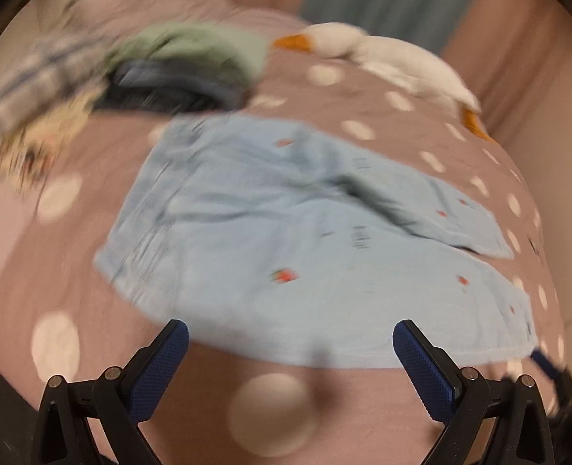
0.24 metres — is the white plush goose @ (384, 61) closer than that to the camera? No.
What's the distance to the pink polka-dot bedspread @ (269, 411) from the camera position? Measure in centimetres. Roughly 14.4 centimetres.
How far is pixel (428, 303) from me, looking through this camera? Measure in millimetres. Roughly 235 millimetres.
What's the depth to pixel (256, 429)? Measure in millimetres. Roughly 133 millimetres.
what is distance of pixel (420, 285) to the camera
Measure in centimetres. Roughly 24.7 centimetres.
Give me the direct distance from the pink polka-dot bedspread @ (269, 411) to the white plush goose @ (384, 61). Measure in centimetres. Roughly 88.3 centimetres.
